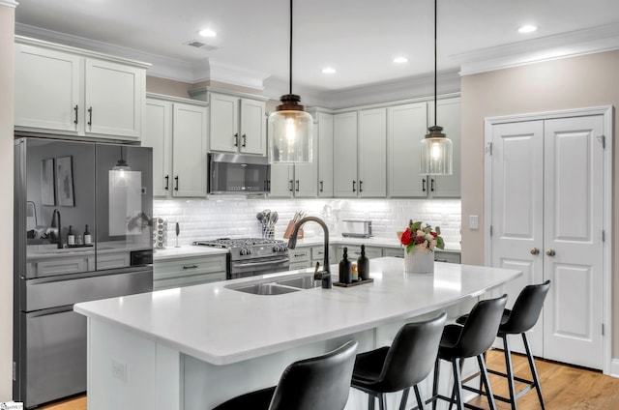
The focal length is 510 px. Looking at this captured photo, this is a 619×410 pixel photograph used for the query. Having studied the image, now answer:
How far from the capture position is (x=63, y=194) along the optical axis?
3584 mm

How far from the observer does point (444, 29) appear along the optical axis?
4.07 metres

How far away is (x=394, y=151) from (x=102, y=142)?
3085 millimetres

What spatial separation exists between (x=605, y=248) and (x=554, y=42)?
5.73 ft

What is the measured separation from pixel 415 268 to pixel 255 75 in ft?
9.87

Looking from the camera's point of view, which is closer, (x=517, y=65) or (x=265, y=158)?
(x=517, y=65)

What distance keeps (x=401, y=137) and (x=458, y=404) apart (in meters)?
3.48

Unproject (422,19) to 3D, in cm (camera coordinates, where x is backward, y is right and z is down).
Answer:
(-387, 85, -139)

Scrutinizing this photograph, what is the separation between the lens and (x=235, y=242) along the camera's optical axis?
512cm

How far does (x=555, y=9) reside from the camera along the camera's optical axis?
364 cm

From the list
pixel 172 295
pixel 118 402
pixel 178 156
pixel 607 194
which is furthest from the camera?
pixel 178 156

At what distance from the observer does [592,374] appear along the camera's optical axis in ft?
13.6

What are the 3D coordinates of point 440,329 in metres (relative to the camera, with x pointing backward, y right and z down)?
(-2.26, 0.57, 0.54)

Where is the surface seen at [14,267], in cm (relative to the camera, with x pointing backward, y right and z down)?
(-355, -203, 43)

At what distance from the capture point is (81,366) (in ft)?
12.2

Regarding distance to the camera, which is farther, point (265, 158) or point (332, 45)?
point (265, 158)

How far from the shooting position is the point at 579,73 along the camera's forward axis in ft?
13.9

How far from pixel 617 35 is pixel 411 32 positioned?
1.59 meters

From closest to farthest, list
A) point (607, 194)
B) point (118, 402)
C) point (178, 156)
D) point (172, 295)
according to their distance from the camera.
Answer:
point (118, 402)
point (172, 295)
point (607, 194)
point (178, 156)

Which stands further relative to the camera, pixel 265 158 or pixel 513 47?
pixel 265 158

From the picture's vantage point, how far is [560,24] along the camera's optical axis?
396 cm

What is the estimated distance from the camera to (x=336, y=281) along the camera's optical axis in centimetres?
312

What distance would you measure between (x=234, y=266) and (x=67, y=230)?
1.60 meters
